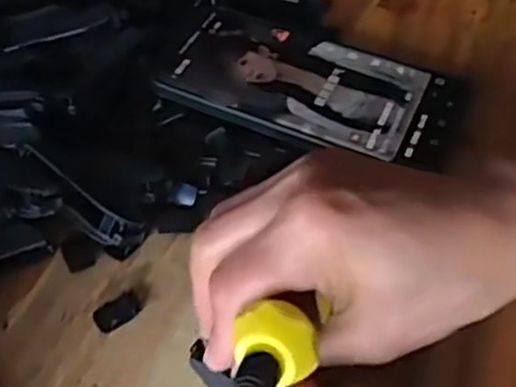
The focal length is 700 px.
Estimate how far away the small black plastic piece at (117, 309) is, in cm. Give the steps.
Edges: (95, 325), (140, 298)
Physical size ≈ 2.3 cm
Size in pixels = √((140 − 95)² + (325 − 298)²) = 52 px
Depth = focal length × physical size ÷ size in pixels = 700 × 2.3 ÷ 52 = 31.0 cm
